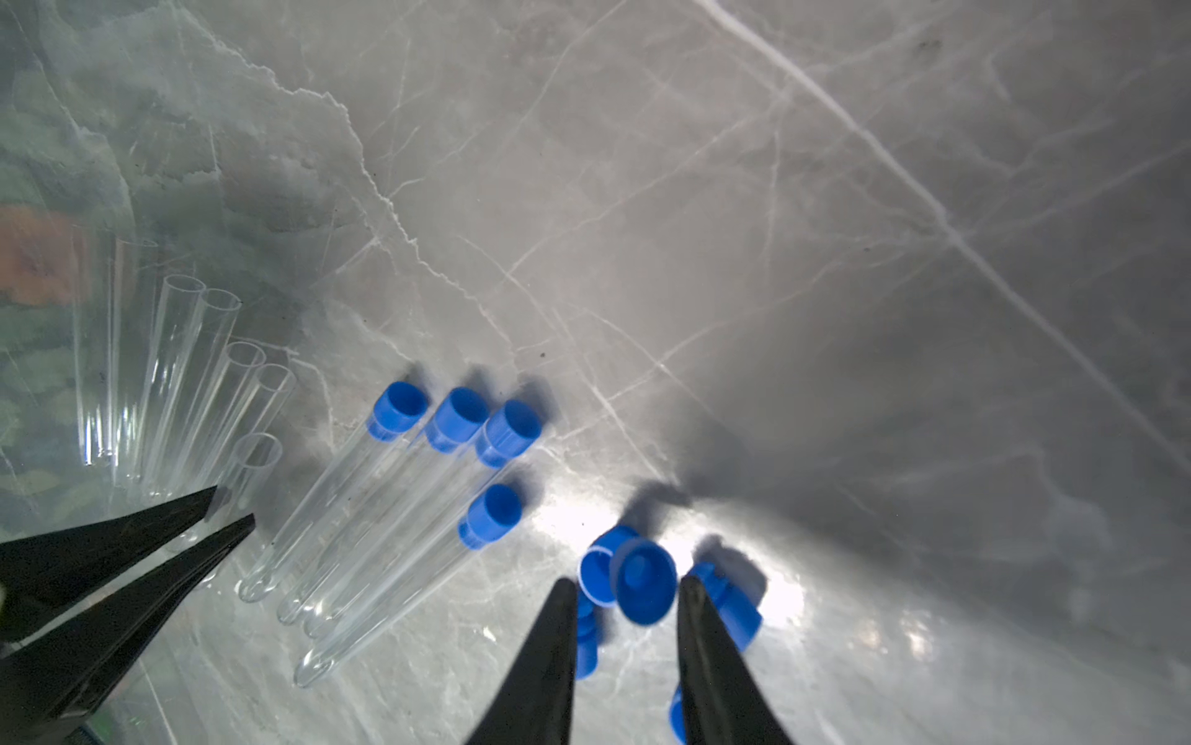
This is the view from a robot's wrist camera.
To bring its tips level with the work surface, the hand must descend 3.6 centimetres.
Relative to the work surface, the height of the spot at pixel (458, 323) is 0.0 centimetres.
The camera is 11.8 centimetres above the work surface.
